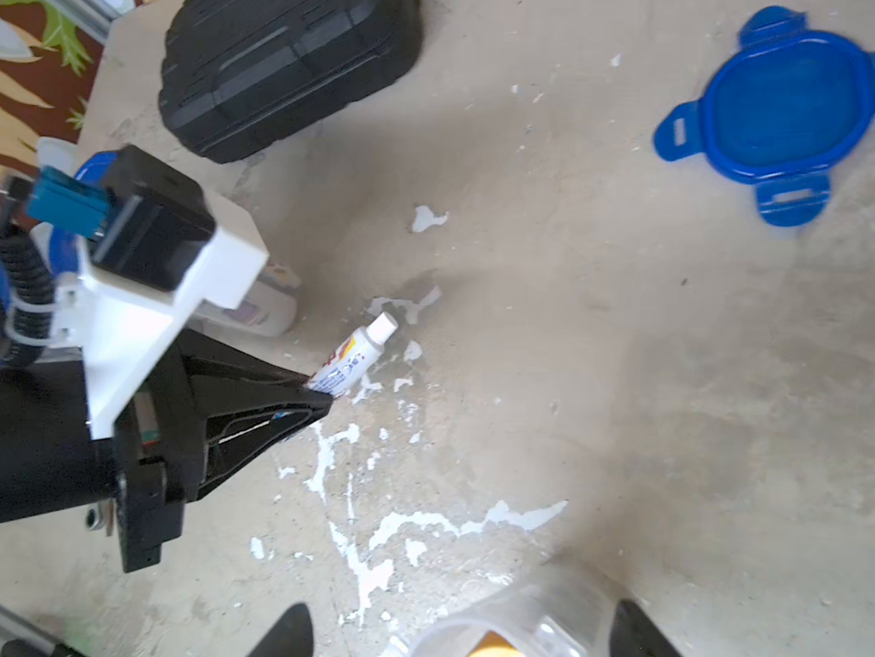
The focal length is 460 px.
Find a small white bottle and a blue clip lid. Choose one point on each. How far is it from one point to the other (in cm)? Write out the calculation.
Small white bottle: at (357, 353), depth ≈ 24.7 cm
Blue clip lid: at (783, 113), depth ≈ 26.2 cm
Gap in the image plane ≈ 26.9 cm
Depth gap = 26.2 - 24.7 = 1.5 cm
Distance = sqrt(gap in the image plane^2 + depth gap^2) = sqrt(26.9^2 + 1.5^2) = 26.9 cm
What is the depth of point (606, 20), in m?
0.325
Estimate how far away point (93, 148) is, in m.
0.602
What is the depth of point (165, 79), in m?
0.426
